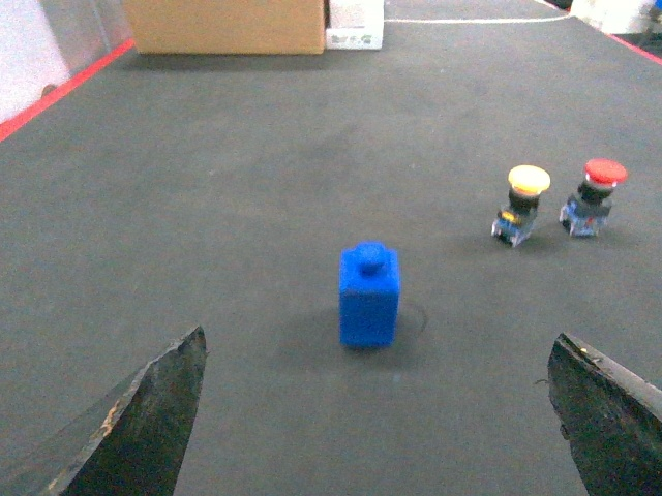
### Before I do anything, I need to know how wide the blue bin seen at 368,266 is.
0.045 metres.

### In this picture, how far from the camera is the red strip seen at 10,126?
0.735 metres.

